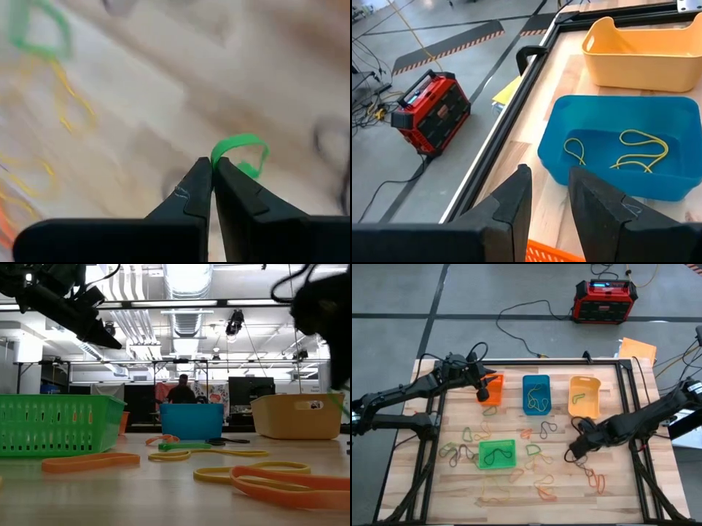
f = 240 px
- farther item, pixel (320, 117) vs pixel (169, 172): pixel (169, 172)
- farther item, pixel (256, 16) vs pixel (41, 47): pixel (41, 47)
- farther item, pixel (223, 76) vs pixel (123, 129): pixel (123, 129)
- pixel (109, 66) distance from lens: 20.5 centimeters
